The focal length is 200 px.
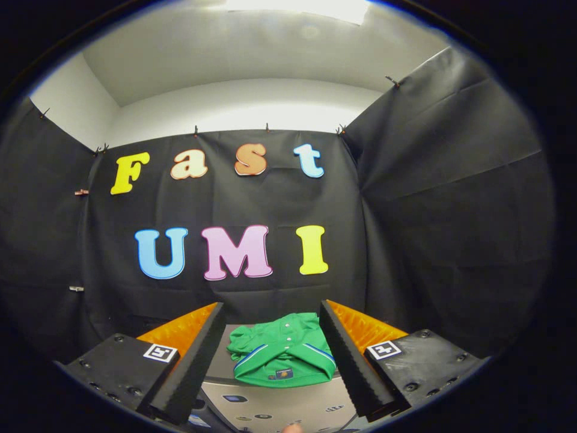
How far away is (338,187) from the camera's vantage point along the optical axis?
1213 millimetres

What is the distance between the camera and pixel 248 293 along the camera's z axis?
919mm

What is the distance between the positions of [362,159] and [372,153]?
9.8cm

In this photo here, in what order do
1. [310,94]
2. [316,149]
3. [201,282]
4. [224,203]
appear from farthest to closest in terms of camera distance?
1. [310,94]
2. [316,149]
3. [224,203]
4. [201,282]

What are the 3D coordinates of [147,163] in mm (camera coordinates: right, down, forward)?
(-942, -431, 1041)

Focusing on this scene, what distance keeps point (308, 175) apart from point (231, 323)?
3.539ft

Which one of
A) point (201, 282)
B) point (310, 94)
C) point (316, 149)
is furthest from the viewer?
point (310, 94)

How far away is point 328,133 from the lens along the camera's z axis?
136.9 cm

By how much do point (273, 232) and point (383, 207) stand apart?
630mm

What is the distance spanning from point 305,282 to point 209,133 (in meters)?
1.278

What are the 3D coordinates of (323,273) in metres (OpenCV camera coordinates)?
(0.193, 0.353, 1.026)

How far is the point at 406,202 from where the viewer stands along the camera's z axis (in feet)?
2.790

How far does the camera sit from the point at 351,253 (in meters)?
1.066

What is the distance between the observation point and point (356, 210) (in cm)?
116.2

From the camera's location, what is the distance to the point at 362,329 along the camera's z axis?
0.094m

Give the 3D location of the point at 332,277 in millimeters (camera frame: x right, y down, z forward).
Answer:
(248, 382, 1021)

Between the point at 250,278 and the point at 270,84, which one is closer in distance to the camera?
the point at 250,278

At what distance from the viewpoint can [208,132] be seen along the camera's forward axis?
1.198 meters

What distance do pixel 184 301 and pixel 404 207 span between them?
4.067 ft

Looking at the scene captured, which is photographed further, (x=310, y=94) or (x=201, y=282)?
(x=310, y=94)

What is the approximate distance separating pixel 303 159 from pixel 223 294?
1.044 metres

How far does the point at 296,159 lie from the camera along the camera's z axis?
4.090 ft

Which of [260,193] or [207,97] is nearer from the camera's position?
[260,193]
